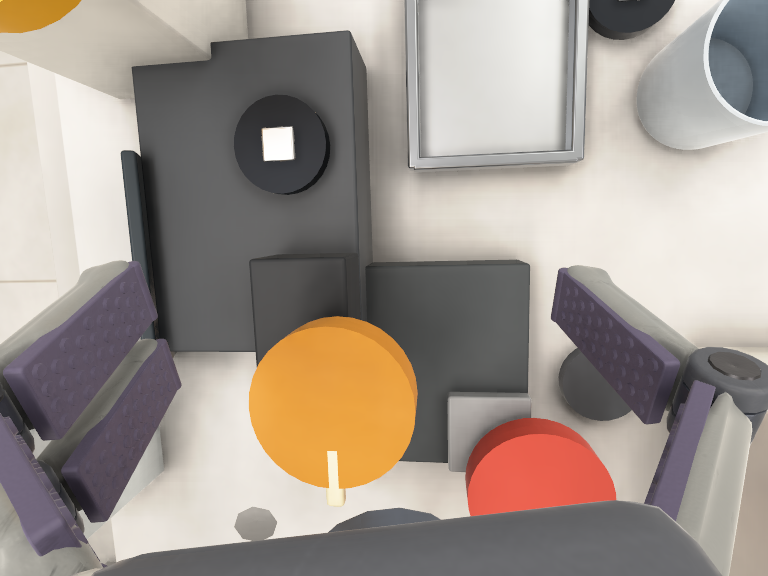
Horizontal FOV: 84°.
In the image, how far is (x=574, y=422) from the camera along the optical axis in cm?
30.1

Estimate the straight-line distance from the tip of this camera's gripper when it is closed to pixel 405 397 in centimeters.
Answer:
5.6

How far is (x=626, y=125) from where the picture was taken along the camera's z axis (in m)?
0.271

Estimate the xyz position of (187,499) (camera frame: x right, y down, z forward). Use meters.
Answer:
(-0.159, 0.171, 0.347)

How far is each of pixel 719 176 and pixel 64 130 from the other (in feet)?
1.477

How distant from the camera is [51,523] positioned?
0.050m

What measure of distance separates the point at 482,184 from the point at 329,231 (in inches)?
4.36

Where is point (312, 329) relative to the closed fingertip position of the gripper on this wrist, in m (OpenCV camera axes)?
(-0.022, 0.010, 0.040)

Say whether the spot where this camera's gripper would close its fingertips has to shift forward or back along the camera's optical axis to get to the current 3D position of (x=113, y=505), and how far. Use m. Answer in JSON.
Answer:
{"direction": "back", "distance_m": 0.034}

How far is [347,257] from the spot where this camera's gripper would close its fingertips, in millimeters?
88

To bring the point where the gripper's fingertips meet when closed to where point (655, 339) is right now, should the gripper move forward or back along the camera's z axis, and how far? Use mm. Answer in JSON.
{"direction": "back", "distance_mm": 35}

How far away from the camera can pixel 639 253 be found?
0.280 metres

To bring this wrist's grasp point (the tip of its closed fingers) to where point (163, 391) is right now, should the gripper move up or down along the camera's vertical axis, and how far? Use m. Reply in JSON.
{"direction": "down", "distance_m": 0.024}

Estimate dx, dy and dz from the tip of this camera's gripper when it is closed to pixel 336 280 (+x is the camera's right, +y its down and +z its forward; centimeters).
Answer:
(-1.7, -1.0, 7.9)

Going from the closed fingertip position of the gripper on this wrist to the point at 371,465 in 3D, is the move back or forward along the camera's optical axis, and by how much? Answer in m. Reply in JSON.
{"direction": "forward", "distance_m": 0.045}

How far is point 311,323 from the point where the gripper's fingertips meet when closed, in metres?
0.059

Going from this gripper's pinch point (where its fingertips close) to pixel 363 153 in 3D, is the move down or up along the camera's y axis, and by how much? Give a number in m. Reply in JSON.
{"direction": "up", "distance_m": 0.090}

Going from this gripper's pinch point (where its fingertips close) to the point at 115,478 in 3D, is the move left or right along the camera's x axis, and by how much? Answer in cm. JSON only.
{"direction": "left", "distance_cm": 5.7}

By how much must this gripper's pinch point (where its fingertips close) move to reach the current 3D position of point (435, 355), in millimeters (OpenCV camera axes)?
(39, 36, 137)

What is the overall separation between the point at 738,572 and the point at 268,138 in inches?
13.65
